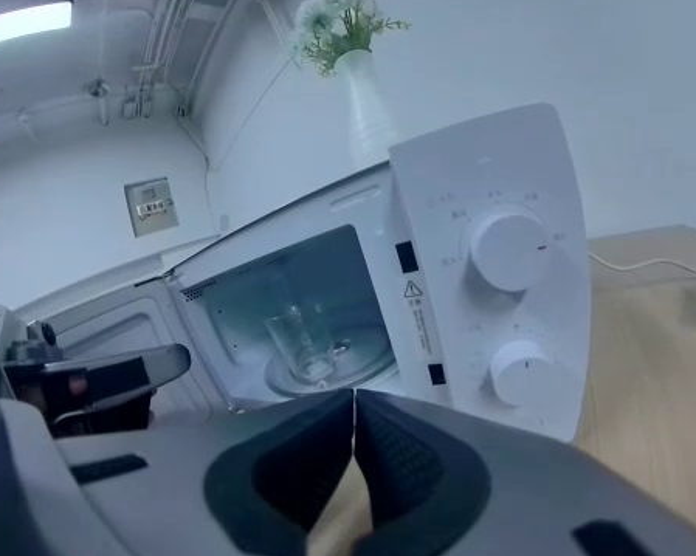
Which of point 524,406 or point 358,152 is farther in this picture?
point 358,152

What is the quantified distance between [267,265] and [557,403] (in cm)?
50.4

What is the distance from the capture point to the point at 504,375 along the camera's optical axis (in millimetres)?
114

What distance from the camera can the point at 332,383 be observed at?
286 mm

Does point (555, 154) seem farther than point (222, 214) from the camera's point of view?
No

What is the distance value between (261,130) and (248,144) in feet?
0.715

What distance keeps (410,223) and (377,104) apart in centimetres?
24.3

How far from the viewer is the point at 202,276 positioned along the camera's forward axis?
0.868 feet

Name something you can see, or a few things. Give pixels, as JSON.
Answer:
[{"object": "cup", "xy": [295, 339]}]

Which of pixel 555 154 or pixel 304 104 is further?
pixel 304 104

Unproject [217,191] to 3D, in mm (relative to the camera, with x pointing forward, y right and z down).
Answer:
(2301, -1428, -947)

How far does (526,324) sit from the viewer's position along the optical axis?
0.116m

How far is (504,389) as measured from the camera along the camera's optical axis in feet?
0.378

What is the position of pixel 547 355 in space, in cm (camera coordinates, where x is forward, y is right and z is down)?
(11.4, 12.4, 4.8)

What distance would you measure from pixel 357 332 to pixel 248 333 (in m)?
0.203

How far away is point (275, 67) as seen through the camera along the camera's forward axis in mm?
1216

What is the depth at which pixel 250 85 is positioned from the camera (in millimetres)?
1426

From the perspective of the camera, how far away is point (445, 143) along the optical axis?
10.8 centimetres
